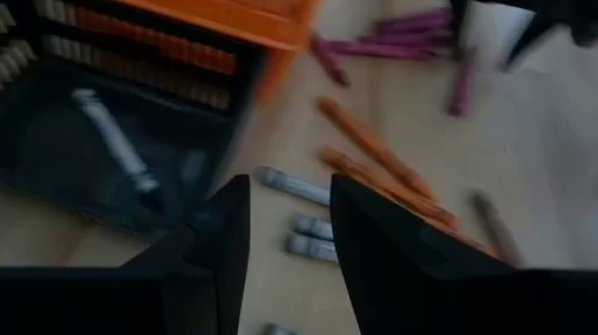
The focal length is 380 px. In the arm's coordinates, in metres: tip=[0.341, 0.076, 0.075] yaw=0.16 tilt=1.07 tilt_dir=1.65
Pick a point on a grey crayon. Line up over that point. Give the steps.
Grey crayon: at (116, 142)
Going straight down, the gripper lands at: (247, 286)
Gap right in the image ~ -0.072 m
Gap up in the image ~ 0.066 m
Image right, in the arm's axes = (cos(yaw), sin(yaw)) = (cos(0.16), sin(0.16)) = (0.987, 0.159)
Image up, in the arm's axes = (-sin(yaw), cos(yaw)) = (-0.159, 0.987)
Move = gap right * image right + gap up * image up = -0.072 * (0.987, 0.159) + 0.066 * (-0.159, 0.987) = (-0.082, 0.054) m
Target = tip + move = (0.341, 0.076) + (-0.082, 0.054) = (0.259, 0.130) m
Length of the move = sqrt((-0.082)**2 + 0.054**2) = 0.098 m
Lined up to begin with (within 0.02 m)? 0.098 >= 0.02, so no
